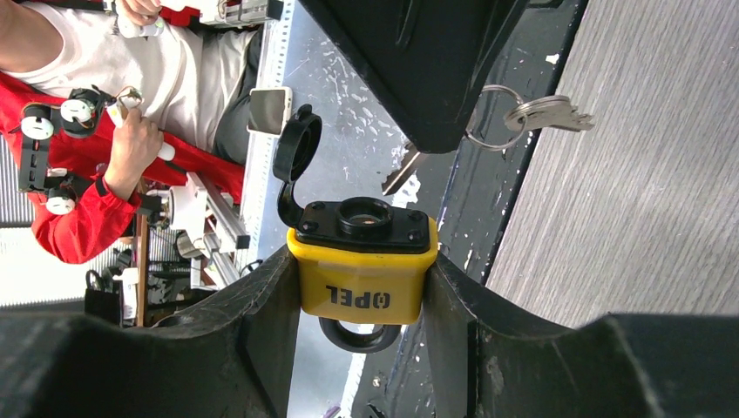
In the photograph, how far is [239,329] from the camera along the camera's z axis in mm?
71

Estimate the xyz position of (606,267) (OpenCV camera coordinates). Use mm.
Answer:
(147, 36, 235)

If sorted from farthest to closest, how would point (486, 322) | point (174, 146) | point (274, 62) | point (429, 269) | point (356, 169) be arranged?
point (174, 146)
point (274, 62)
point (356, 169)
point (429, 269)
point (486, 322)

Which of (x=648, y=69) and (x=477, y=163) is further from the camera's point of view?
(x=477, y=163)

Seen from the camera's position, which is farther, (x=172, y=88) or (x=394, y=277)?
(x=172, y=88)

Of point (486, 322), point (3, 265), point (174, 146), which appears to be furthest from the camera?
point (3, 265)

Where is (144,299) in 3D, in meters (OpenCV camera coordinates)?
(-1.544, 0.604, 2.536)

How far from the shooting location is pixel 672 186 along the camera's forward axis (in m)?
0.207

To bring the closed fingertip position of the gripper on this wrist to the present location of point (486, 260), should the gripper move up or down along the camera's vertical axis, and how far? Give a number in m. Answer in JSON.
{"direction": "down", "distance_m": 0.024}

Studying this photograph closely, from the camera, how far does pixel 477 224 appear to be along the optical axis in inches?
12.33

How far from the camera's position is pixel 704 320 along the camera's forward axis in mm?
34

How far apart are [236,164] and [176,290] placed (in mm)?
2774

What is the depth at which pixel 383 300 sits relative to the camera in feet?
0.414

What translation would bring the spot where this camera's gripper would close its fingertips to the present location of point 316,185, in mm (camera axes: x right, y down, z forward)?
(-74, -51, 377)

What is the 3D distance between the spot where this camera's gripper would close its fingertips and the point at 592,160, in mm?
178

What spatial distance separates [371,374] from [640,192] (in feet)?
1.062

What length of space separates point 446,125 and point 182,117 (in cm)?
98.6

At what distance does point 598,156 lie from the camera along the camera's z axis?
23.8cm

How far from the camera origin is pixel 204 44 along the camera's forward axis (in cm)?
92.8

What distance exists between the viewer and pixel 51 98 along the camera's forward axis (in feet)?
2.795

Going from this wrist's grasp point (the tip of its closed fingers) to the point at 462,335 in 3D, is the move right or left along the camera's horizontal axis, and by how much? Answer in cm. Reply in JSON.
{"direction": "right", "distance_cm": 2.2}

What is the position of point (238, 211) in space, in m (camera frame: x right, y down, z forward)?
(-0.306, 0.002, 0.863)

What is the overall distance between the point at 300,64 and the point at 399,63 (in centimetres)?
52.1

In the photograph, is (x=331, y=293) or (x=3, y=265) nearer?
(x=331, y=293)

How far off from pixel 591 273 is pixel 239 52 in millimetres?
945

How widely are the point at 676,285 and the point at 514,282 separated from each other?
0.100 m

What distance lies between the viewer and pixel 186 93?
2.951 ft
